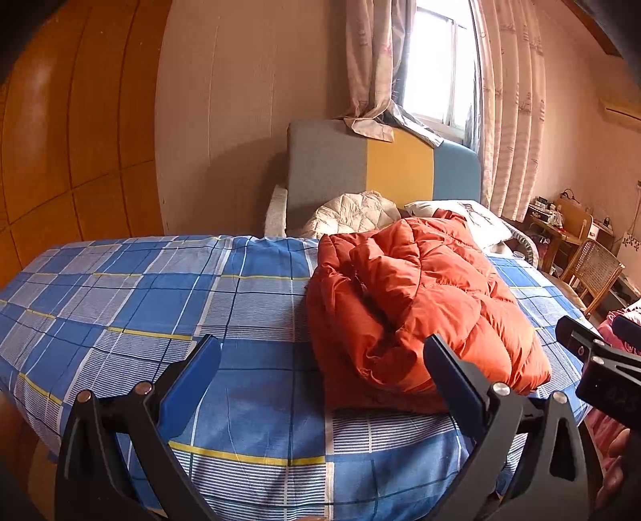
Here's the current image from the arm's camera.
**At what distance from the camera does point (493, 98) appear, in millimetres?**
908 mm

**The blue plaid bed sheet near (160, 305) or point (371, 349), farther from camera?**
the blue plaid bed sheet near (160, 305)

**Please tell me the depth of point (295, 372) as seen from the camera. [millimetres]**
265 mm

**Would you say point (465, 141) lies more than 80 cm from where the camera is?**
yes

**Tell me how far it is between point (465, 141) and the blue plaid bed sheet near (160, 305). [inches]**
68.8 in

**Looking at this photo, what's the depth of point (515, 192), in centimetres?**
122.2 cm

